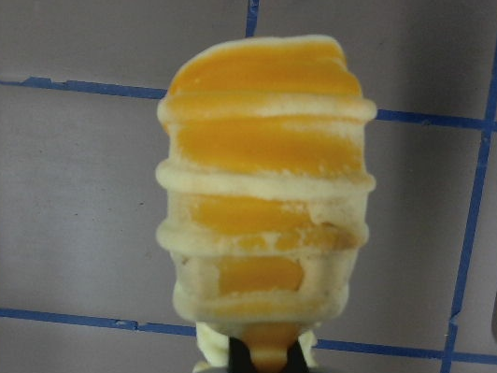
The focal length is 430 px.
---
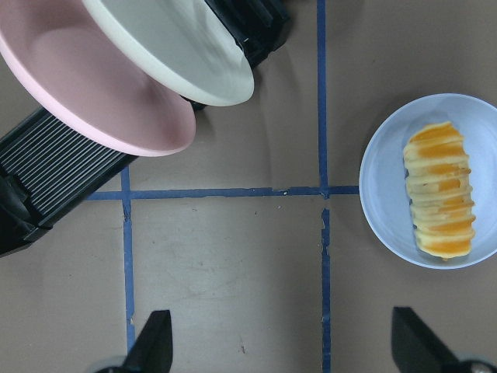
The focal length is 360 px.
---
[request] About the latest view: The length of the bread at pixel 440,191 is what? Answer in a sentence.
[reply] Tip to tip, the bread at pixel 440,191 measures about 0.153 meters.
